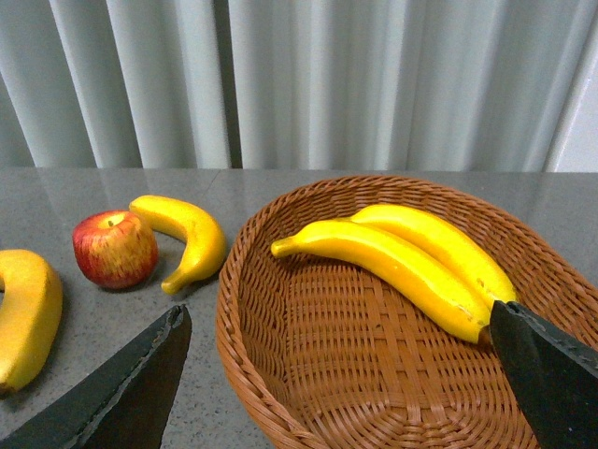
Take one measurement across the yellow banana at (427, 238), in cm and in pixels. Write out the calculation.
True span: about 16.5 cm
Opposite edges: (374, 204), (516, 296)
Apparent span = sqrt((516 - 374)^2 + (296 - 204)^2) = 169 px
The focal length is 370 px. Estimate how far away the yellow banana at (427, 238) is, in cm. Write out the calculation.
Depth = focal length * true span / apparent span = 370 * 16.5 / 169 = 36.1 cm
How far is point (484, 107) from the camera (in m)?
0.591
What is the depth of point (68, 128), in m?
0.639
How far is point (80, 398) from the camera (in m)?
0.066
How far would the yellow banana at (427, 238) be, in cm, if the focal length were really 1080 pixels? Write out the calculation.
Depth = focal length * true span / apparent span = 1080 * 16.5 / 169 = 105.4 cm
